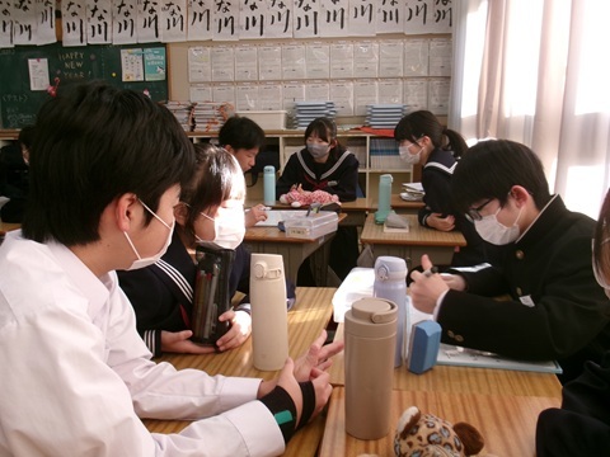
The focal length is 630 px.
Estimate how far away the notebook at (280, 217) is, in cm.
288.5
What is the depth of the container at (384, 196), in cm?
279.7
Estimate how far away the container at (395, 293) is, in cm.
122.0
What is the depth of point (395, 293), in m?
1.19
